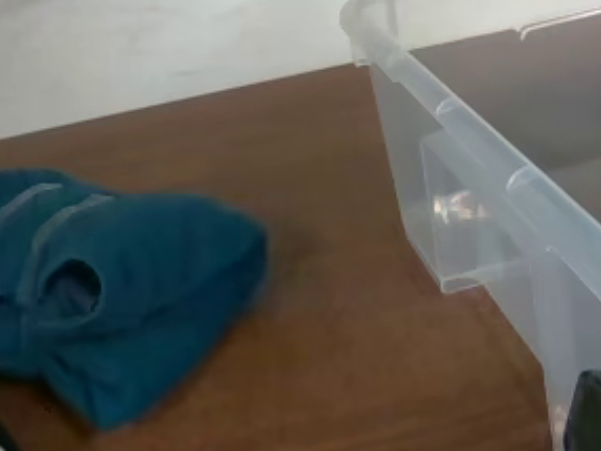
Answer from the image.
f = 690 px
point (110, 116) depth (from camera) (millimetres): 610
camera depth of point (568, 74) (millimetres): 386
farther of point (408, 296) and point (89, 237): point (408, 296)
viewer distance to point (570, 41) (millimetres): 375
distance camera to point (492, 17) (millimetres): 360
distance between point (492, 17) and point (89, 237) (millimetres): 234
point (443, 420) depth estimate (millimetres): 300
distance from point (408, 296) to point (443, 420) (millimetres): 78
